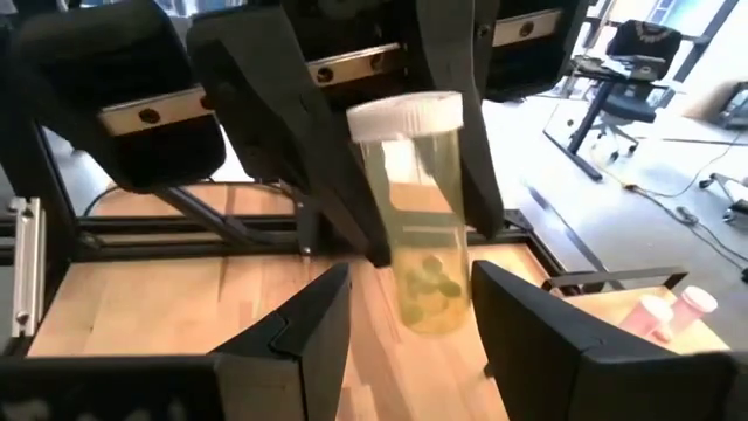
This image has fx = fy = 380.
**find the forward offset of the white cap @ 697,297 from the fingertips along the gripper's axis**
About 21.1 centimetres along the axis.

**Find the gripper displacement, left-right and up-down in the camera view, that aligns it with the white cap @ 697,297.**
29.0 centimetres to the right and 14.8 centimetres down should do it.

